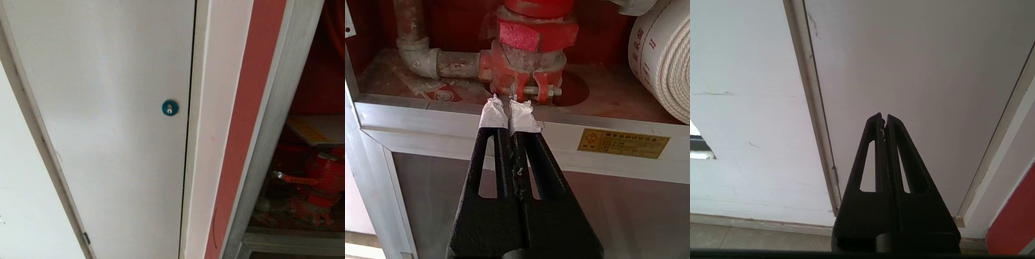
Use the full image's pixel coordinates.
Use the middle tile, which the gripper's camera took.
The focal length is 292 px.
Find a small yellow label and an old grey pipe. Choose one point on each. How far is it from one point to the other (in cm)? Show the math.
Small yellow label: at (623, 143), depth ≈ 32.5 cm
Old grey pipe: at (409, 18), depth ≈ 34.5 cm
Offset across the image ≈ 28.5 cm
Depth offset = 34.5 - 32.5 = 2.0 cm
Distance = sqrt(offset across the image^2 + depth offset^2) = sqrt(28.5^2 + 2.0^2) = 28.6 cm
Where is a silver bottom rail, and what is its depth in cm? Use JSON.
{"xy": [445, 116], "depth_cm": 33.4}
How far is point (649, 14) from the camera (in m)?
0.323
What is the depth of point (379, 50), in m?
0.451
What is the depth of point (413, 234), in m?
0.530
